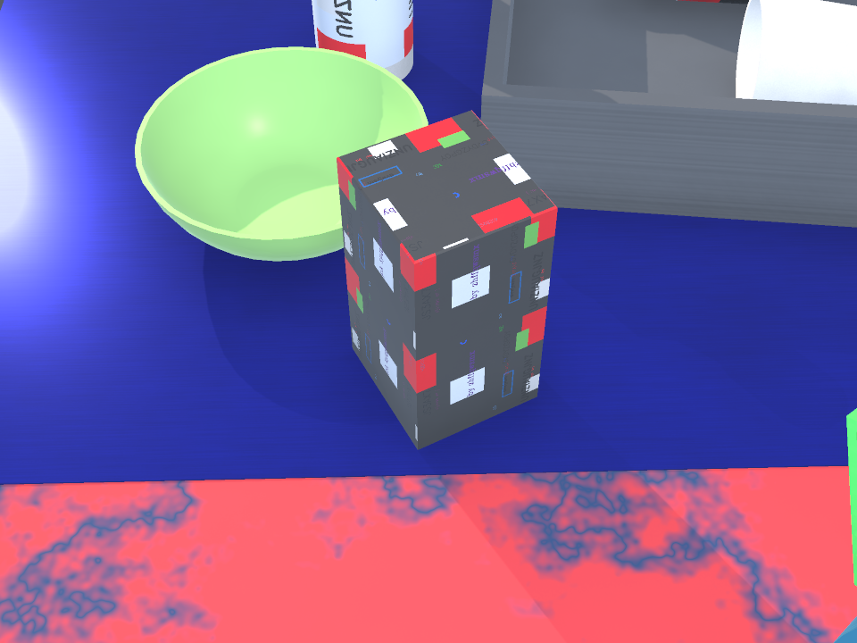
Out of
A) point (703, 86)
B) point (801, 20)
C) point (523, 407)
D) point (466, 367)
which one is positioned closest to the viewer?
point (466, 367)

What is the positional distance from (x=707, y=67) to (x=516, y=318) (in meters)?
0.302

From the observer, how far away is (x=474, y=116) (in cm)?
50.7

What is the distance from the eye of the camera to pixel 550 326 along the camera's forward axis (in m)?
0.597

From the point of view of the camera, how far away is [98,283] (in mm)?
618

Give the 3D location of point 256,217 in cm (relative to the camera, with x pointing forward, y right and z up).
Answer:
(64.4, -9.4, 5.7)

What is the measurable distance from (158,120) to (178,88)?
2.4 centimetres

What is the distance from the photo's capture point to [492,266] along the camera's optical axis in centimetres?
47.7

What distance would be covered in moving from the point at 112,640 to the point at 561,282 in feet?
0.932

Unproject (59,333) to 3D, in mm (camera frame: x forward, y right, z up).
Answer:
(595, -187, -6)

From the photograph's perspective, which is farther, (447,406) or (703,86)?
(703,86)

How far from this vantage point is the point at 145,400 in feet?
1.861

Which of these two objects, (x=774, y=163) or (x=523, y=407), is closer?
(x=523, y=407)

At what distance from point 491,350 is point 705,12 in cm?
36.3

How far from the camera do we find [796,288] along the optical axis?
613 millimetres

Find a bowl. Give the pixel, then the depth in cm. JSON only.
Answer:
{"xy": [268, 146], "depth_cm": 67.6}

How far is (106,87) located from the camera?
0.725 meters

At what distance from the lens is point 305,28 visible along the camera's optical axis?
76.4 cm
